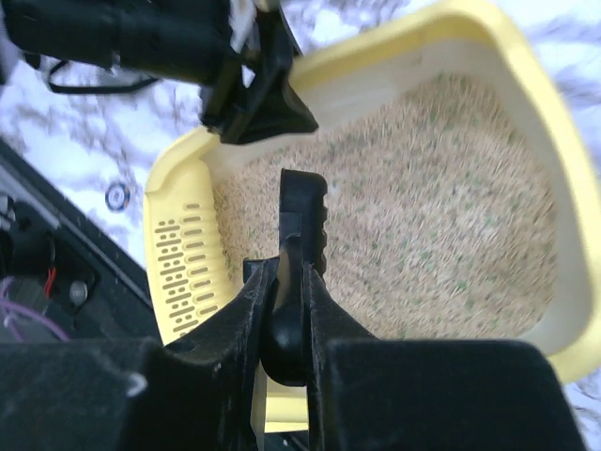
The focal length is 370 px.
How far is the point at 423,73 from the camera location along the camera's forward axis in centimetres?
32.6

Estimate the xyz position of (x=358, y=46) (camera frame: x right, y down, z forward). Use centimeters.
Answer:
(4.4, -14.5, 29.5)

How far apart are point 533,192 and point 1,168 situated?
2.346 ft

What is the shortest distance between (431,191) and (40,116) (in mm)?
569

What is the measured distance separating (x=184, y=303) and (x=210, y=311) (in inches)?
1.01

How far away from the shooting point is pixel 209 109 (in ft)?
0.834

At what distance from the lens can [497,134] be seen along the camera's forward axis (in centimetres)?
32.1

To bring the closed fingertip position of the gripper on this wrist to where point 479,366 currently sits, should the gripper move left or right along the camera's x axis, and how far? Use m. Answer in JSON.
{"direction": "right", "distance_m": 0.022}

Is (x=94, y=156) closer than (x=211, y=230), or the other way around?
(x=211, y=230)

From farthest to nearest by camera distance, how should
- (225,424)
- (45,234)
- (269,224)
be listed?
1. (45,234)
2. (269,224)
3. (225,424)

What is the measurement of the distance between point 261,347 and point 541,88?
0.245 metres

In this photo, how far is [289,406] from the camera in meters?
0.279

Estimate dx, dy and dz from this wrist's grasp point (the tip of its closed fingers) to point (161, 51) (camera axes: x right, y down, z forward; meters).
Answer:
(-0.077, -0.122, 0.064)

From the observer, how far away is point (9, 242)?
450mm

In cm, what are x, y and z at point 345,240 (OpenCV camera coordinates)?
(4.1, 1.2, 36.3)

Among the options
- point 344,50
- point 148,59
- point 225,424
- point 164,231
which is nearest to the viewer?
point 225,424

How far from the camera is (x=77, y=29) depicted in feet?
0.638

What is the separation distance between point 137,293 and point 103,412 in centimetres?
46.9

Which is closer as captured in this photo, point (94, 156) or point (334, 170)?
point (334, 170)

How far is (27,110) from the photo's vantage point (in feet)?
1.829

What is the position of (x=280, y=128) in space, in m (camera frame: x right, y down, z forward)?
(-0.018, -0.079, 0.293)

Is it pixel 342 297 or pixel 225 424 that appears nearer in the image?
pixel 225 424

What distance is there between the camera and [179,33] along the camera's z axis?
211 millimetres

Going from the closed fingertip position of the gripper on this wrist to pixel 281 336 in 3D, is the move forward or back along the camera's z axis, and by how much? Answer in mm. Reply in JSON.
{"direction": "back", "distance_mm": 43}

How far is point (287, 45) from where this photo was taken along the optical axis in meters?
0.206

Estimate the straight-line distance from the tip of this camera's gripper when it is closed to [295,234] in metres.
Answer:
0.045

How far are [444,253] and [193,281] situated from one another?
23.8 centimetres
